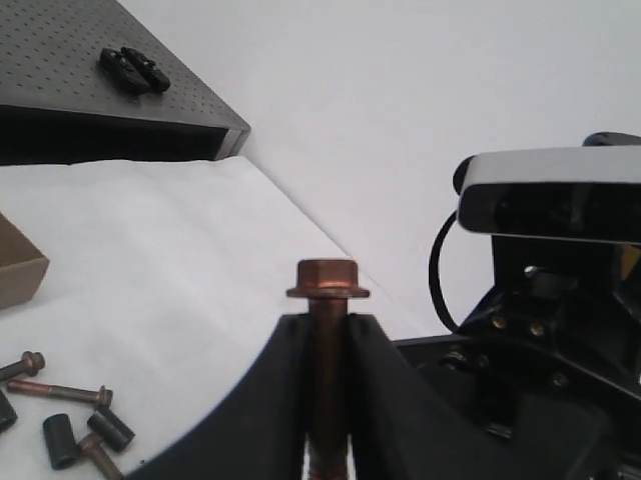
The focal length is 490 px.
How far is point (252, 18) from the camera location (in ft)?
3.08

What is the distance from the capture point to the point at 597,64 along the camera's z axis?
2.249ft

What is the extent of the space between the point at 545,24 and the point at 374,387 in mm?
760

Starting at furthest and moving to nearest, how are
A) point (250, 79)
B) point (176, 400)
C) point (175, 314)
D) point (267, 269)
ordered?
point (250, 79)
point (267, 269)
point (175, 314)
point (176, 400)

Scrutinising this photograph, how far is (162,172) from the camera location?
2.491 feet

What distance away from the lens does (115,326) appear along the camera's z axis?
18.99 inches

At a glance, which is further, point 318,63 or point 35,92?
point 318,63

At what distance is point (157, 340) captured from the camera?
1.634 feet

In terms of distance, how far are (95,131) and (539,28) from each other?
64.2cm

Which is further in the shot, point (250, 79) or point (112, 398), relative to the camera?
point (250, 79)

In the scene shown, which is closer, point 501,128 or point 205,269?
point 205,269

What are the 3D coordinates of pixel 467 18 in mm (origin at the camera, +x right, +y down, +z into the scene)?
(221, -304, 755)

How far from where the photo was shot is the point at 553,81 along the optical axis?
714 mm

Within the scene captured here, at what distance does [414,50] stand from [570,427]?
74.4cm

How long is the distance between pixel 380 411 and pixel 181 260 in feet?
1.89

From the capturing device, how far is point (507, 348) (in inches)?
6.43

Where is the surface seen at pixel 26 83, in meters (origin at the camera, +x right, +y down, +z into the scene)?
(-0.366, -0.168, 0.620)

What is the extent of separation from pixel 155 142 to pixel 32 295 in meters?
0.40

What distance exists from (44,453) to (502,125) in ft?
2.27

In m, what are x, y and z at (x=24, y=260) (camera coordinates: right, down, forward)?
(-0.260, 0.037, 0.438)

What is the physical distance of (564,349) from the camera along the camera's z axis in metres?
0.15

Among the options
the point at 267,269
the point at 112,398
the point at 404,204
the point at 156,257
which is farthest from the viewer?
the point at 404,204

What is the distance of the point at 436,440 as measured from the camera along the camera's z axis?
0.221 feet
